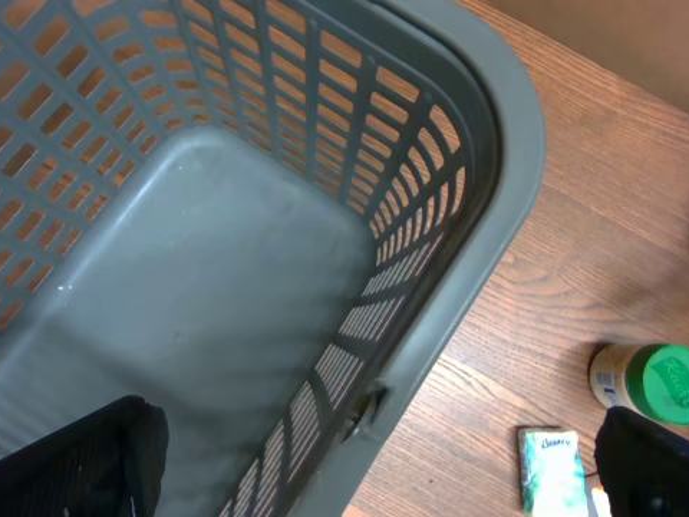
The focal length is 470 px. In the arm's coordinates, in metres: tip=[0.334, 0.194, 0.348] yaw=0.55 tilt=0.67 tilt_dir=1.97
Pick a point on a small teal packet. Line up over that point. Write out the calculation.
Small teal packet: at (549, 445)
Going straight down, the gripper lands at: (348, 393)
Error right in the picture ≈ 0.197 m
Error up in the picture ≈ -0.065 m
Picture right, in the arm's axes = (cos(yaw), sin(yaw)) = (cos(0.55), sin(0.55)) = (0.853, 0.523)
Picture up, in the arm's axes = (-sin(yaw), cos(yaw)) = (-0.523, 0.853)
Move = error right * picture right + error up * picture up = 0.197 * (0.853, 0.523) + (-0.065) * (-0.523, 0.853) = (0.202, 0.048) m
New position = tip + move = (0.334, 0.194) + (0.202, 0.048) = (0.536, 0.242) m
Length of the move = sqrt(0.202^2 + 0.048^2) = 0.208 m
Lined up before moving (within 0.02 m)? 0.208 >= 0.02, so no
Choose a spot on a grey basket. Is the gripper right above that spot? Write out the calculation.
Grey basket: at (194, 270)
Going straight down, the gripper lands at: (348, 393)
Error right in the picture ≈ -0.126 m
Error up in the picture ≈ 0.088 m
Picture right, in the arm's axes = (cos(yaw), sin(yaw)) = (cos(0.55), sin(0.55)) = (0.853, 0.523)
Picture up, in the arm's axes = (-sin(yaw), cos(yaw)) = (-0.523, 0.853)
Move = error right * picture right + error up * picture up = -0.126 * (0.853, 0.523) + 0.088 * (-0.523, 0.853) = (-0.154, 0.009) m
New position = tip + move = (0.334, 0.194) + (-0.154, 0.009) = (0.180, 0.203) m
Length of the move = sqrt((-0.154)^2 + 0.009^2) = 0.154 m
Lined up (within 0.02 m)? 0.154 >= 0.02, so no
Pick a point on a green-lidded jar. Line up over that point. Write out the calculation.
Green-lidded jar: at (653, 378)
Going straight down, the gripper lands at: (348, 393)
Error right in the picture ≈ 0.263 m
Error up in the picture ≈ -0.003 m
Picture right, in the arm's axes = (cos(yaw), sin(yaw)) = (cos(0.55), sin(0.55)) = (0.853, 0.523)
Picture up, in the arm's axes = (-sin(yaw), cos(yaw)) = (-0.523, 0.853)
Move = error right * picture right + error up * picture up = 0.263 * (0.853, 0.523) + (-0.003) * (-0.523, 0.853) = (0.226, 0.135) m
New position = tip + move = (0.334, 0.194) + (0.226, 0.135) = (0.560, 0.329) m
Length of the move = sqrt(0.226^2 + 0.135^2) = 0.263 m
Lined up before moving (within 0.02 m)? 0.263 >= 0.02, so no
